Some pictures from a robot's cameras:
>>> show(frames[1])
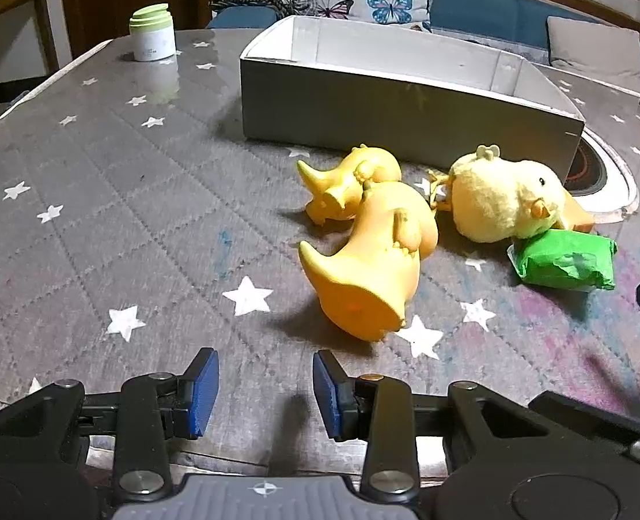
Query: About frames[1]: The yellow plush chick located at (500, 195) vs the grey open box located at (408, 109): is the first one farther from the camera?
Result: No
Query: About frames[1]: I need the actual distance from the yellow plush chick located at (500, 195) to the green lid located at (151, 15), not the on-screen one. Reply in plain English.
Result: distance from the yellow plush chick located at (500, 195) to the green lid located at (151, 15) is roughly 19.7 inches
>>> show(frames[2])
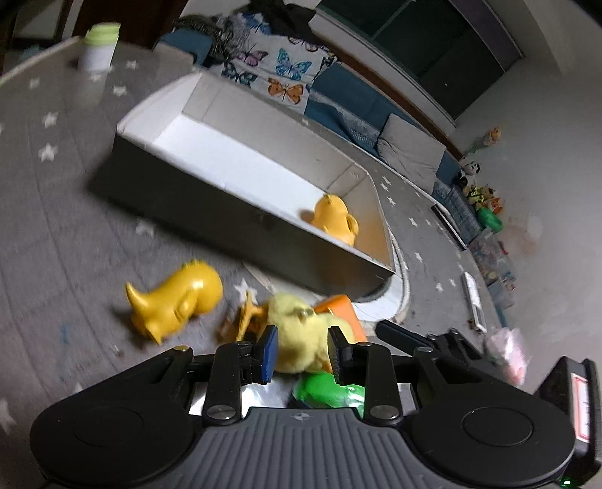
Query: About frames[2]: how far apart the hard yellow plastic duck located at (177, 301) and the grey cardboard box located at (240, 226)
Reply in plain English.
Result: Going straight from the hard yellow plastic duck located at (177, 301) to the grey cardboard box located at (240, 226) covers 3.2 inches.
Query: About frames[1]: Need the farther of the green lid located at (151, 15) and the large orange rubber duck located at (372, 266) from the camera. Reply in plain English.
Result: Between the large orange rubber duck located at (372, 266) and the green lid located at (151, 15), the one that lies farther from the camera is the green lid.
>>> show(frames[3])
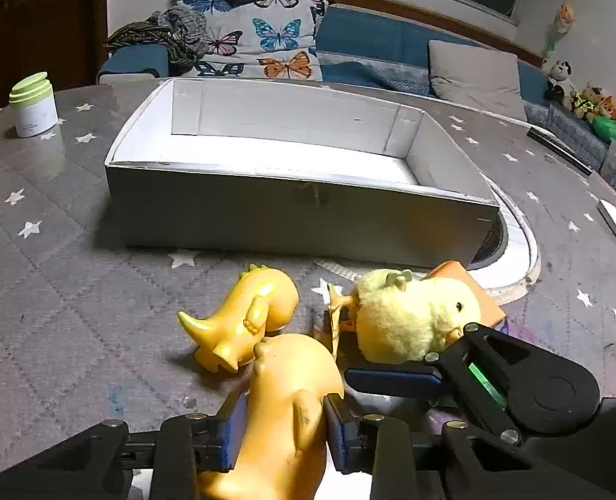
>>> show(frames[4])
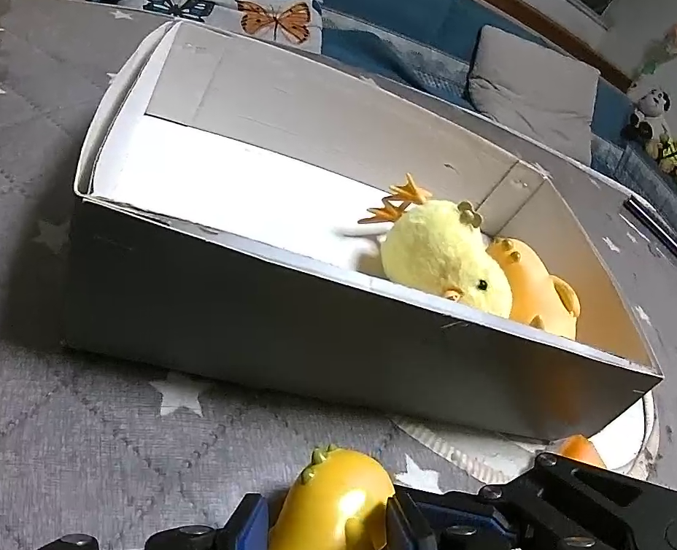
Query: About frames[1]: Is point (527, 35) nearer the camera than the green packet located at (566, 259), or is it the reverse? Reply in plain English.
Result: Of the two, point (527, 35) and the green packet located at (566, 259), the one nearest the camera is the green packet located at (566, 259).
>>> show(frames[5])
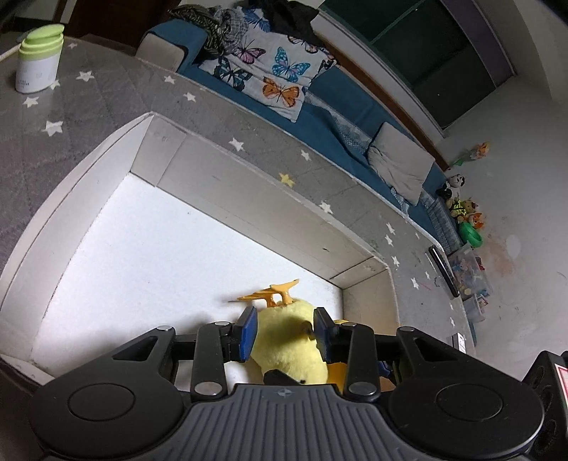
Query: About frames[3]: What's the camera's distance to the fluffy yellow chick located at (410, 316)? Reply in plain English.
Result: The fluffy yellow chick located at (410, 316) has a depth from the camera of 7.5 inches.
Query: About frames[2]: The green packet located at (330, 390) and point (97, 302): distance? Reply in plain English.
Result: From the green packet located at (330, 390) to point (97, 302) it is 7.3 inches.
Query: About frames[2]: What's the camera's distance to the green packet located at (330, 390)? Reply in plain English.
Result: The camera is separated from the green packet located at (330, 390) by 7.9 inches.
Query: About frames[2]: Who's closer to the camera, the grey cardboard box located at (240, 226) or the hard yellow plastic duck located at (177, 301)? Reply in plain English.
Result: In the depth comparison of the grey cardboard box located at (240, 226) and the hard yellow plastic duck located at (177, 301), the closer one is the hard yellow plastic duck.
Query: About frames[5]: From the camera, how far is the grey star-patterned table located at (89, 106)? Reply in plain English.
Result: Seen from the camera, the grey star-patterned table located at (89, 106) lies at a depth of 7.9 inches.
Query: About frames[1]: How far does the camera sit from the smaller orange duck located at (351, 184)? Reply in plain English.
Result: The smaller orange duck located at (351, 184) lies at roughly 9.7 inches from the camera.
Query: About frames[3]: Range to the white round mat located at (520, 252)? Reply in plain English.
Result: The distance between the lens and the white round mat located at (520, 252) is 13.8 inches.
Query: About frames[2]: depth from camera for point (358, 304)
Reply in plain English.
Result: In camera coordinates, point (358, 304) has a depth of 12.7 inches.
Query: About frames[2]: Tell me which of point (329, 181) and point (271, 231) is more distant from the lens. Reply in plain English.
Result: Ranking point (329, 181) and point (271, 231) by depth, the farther comes out as point (329, 181).
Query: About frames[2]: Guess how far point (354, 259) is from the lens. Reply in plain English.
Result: Along the camera's viewing axis, point (354, 259) is 9.6 inches out.
